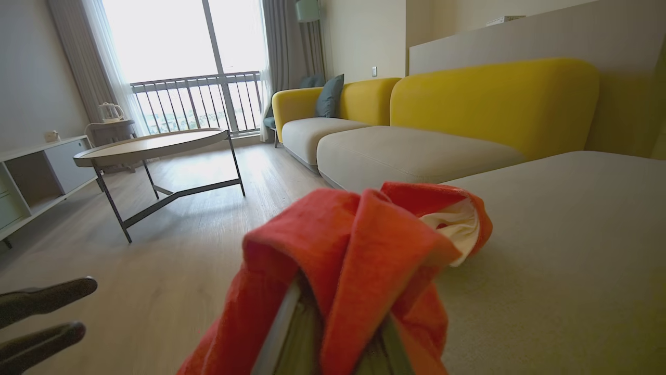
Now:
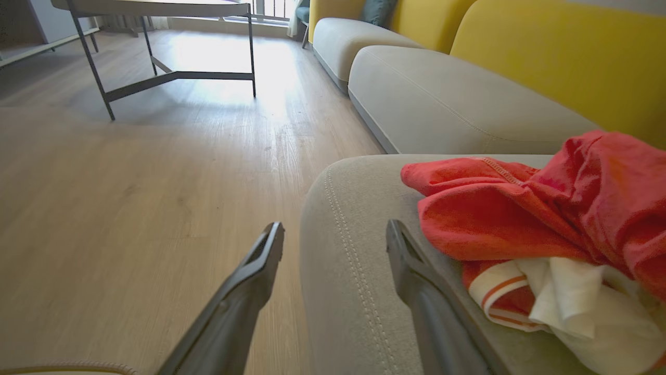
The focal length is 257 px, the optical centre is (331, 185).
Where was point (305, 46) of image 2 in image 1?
[277, 145]
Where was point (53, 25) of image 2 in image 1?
[67, 178]
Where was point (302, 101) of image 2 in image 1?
[284, 189]
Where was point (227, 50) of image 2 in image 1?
[214, 164]
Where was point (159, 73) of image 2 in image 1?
[161, 196]
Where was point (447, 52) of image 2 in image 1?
[388, 124]
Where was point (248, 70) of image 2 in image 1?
[235, 176]
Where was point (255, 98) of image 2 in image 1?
[245, 196]
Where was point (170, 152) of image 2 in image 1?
[184, 256]
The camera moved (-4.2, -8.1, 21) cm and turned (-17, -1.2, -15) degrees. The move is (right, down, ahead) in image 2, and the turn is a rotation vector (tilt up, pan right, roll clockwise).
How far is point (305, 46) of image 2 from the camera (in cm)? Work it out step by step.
In image 1: (277, 145)
Lens distortion: small
Without the rotation = (277, 145) rotated by (17, 1.2, 15) degrees = (301, 48)
Disparity in x = 301 - 305 = -4 px, too small to triangulate
Estimated depth ≈ 263.5 cm
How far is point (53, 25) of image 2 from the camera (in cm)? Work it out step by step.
In image 1: (67, 178)
Lens distortion: too large to triangulate
Estimated depth ≈ 135.6 cm
